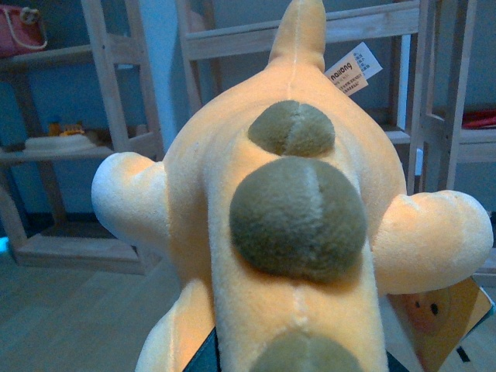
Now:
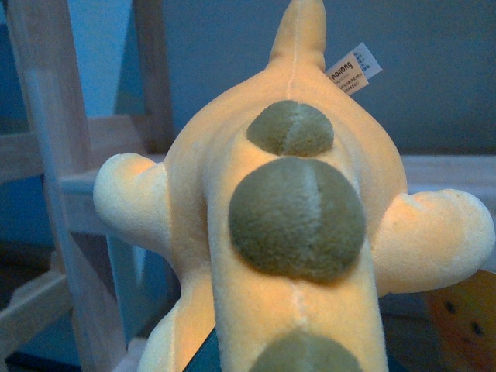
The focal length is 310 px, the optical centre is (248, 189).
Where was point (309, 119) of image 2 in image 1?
moved
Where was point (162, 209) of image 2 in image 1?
moved
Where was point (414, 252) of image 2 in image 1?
moved
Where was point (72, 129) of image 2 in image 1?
out of view
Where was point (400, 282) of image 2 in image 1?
moved
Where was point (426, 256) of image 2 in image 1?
moved
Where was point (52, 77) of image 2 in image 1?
out of view
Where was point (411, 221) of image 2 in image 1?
moved
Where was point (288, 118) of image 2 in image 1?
moved
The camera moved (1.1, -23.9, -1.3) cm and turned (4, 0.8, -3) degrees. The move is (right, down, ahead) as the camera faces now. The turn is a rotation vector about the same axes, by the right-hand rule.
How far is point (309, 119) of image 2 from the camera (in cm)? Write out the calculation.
Match in image 1: it moved, so can't triangulate
Depth by eye ≈ 6.6 cm
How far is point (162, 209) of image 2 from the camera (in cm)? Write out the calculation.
Match in image 1: it moved, so can't triangulate
Depth by eye ≈ 11.9 cm
